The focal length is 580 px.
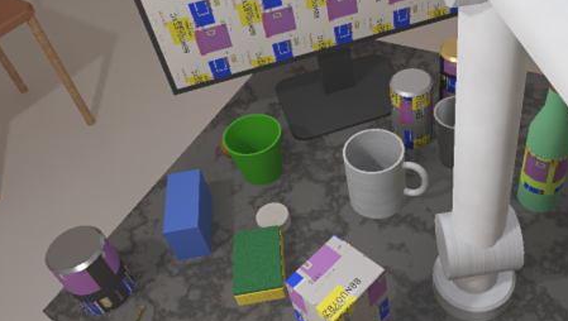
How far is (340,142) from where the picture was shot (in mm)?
975

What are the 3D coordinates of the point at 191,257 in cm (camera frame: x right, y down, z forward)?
(-13.1, 14.0, 86.8)

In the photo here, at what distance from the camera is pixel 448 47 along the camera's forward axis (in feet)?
2.967

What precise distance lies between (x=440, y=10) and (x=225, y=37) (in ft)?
1.201

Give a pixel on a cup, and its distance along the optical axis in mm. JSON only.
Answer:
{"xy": [253, 140], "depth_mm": 959}

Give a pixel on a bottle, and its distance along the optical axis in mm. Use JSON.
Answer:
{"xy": [547, 154], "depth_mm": 720}

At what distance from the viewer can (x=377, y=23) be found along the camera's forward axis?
95.4cm

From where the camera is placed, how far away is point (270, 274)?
30.91 inches

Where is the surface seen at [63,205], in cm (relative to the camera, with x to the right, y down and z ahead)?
(-65.5, 13.4, 185.9)

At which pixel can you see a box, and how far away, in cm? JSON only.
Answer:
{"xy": [343, 315], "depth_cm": 54.3}

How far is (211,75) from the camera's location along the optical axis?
0.951m

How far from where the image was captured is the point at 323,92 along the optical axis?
1.053m

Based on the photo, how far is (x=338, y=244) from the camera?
0.593 meters

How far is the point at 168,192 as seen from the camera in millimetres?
871
